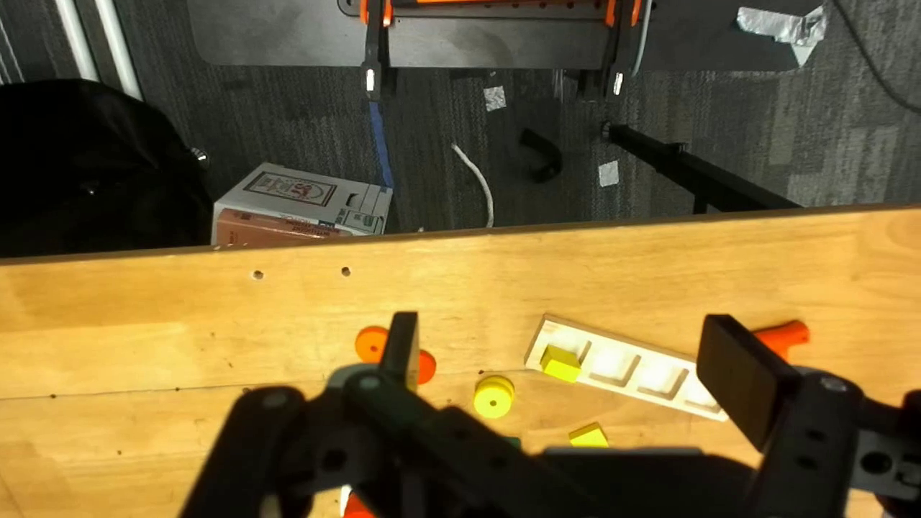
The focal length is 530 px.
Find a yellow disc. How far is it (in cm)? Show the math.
Pixel: (493, 396)
Edges: (493, 376), (493, 418)
Apparent span = 418 - 376 = 42 px
Real span ≈ 4.2 cm
Depth = focal length × real span / apparent span = 530 × 4.2 / 42 = 53.0 cm
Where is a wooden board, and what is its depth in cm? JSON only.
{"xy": [126, 328], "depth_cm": 50.4}
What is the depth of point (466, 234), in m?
0.47
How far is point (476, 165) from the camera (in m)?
1.34
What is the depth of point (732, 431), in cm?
54.9
